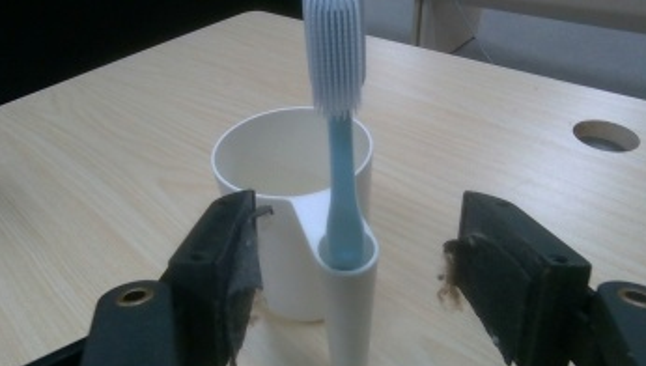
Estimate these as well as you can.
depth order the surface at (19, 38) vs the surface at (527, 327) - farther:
The surface at (19, 38).
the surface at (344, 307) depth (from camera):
15 centimetres.
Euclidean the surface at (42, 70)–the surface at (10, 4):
8 centimetres.
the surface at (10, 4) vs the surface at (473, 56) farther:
The surface at (473, 56).
